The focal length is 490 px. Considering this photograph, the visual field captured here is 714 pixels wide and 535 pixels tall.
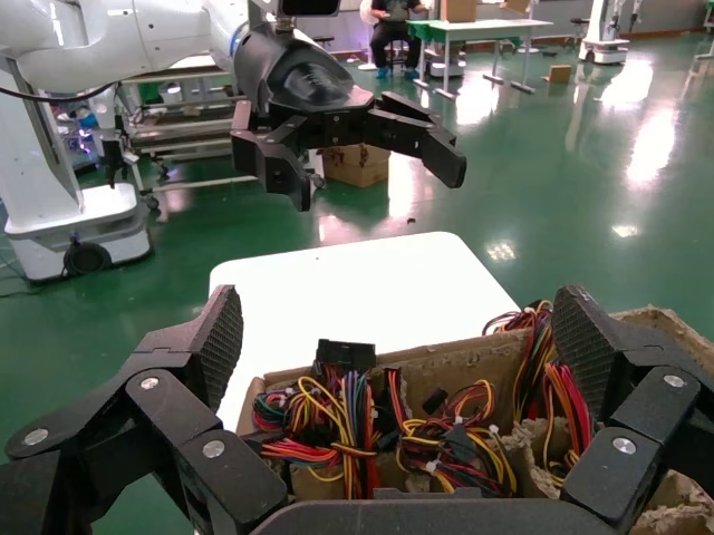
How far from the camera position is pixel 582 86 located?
439.5 centimetres

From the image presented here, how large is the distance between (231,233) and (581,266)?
5.316 ft

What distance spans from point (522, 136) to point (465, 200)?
1.10 meters

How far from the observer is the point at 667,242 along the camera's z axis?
220.0cm

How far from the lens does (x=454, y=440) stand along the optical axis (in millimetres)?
340

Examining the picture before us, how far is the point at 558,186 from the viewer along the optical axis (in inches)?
106.78

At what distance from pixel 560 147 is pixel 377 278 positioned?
2.73m

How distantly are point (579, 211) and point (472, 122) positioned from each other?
4.816 feet

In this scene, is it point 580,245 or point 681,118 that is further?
point 681,118

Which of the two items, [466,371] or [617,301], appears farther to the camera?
[617,301]

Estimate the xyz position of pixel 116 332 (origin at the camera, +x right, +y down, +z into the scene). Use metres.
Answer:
(-0.887, 0.242, 1.800)

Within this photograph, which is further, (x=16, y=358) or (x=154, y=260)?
(x=154, y=260)

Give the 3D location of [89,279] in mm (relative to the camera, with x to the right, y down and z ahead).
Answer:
(-1150, 51, 2101)

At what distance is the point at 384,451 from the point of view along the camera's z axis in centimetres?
35.4

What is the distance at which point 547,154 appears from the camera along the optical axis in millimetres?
3105

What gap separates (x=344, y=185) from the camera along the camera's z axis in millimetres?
2804

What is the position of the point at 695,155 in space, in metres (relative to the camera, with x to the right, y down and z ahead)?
(2.149, -0.712, 3.037)

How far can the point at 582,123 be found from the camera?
11.709 ft

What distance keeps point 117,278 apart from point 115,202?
1.066 feet

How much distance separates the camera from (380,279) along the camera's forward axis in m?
0.94

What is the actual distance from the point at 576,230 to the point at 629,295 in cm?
51.9

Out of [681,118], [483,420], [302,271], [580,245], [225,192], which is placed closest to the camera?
[483,420]

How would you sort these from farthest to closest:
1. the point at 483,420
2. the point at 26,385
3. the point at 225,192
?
the point at 225,192, the point at 26,385, the point at 483,420
